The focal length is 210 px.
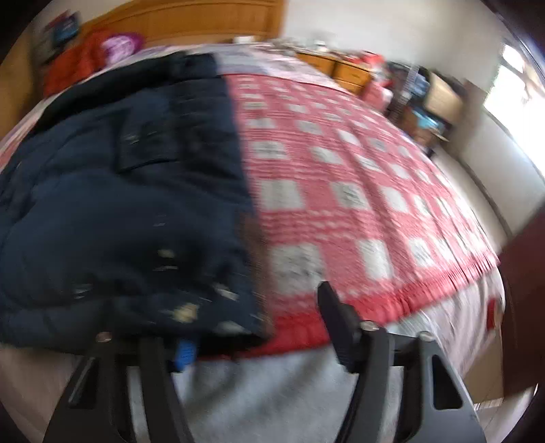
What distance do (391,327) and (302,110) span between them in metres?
0.374

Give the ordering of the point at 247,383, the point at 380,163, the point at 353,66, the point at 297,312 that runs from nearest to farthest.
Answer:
the point at 247,383 → the point at 297,312 → the point at 380,163 → the point at 353,66

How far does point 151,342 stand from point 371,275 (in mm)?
161

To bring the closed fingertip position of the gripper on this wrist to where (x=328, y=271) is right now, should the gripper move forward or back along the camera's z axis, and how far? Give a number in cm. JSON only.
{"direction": "forward", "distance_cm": 2.3}

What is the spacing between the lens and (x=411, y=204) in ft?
0.764

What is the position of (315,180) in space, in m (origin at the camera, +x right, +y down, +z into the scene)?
(0.049, -0.051, 0.212)

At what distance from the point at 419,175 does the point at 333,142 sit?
187 mm

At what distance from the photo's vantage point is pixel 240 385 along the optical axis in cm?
9.9

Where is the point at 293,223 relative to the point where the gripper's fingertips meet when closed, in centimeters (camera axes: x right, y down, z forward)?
(1.9, -4.1, 4.2)

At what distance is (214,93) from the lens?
261mm

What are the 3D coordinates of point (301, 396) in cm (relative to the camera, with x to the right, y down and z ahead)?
(2.1, 10.6, 10.0)

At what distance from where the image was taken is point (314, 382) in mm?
107

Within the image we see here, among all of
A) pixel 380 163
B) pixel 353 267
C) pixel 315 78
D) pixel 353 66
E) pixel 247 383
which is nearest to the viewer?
pixel 247 383

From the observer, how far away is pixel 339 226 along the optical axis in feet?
0.591

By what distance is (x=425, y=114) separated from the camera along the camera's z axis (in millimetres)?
1546

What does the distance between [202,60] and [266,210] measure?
481mm

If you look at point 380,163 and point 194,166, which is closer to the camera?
point 194,166

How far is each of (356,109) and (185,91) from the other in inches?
17.49

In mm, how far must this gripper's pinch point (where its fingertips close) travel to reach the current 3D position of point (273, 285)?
12

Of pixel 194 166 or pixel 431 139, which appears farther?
pixel 431 139

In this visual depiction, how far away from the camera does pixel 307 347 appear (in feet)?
0.398

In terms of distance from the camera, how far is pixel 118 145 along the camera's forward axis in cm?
16.2

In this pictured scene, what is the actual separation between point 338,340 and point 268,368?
0.197ft

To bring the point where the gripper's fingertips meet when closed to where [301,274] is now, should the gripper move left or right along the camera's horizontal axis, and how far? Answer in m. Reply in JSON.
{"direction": "right", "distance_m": 0.022}

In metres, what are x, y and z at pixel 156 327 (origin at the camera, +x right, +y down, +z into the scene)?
(-0.044, 0.039, 0.067)

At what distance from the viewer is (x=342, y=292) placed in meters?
0.144
